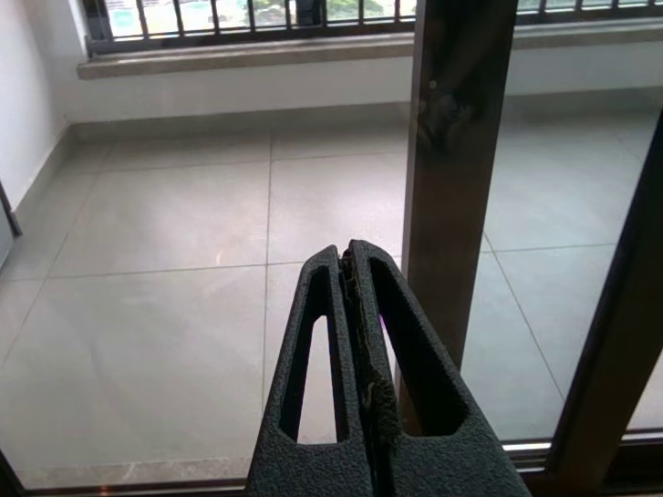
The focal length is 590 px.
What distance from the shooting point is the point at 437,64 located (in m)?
0.556

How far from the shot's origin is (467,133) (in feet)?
1.986

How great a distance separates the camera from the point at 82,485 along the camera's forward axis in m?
1.059

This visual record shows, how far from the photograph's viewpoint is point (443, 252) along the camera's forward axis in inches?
27.78

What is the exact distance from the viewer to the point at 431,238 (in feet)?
2.272

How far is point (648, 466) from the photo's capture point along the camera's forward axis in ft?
3.612

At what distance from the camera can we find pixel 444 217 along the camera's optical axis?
0.675 metres

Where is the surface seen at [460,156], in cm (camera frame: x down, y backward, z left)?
(-9.5, -62.3, -13.2)

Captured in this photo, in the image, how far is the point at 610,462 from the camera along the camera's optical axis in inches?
42.28

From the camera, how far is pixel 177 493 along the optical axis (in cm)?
99.7
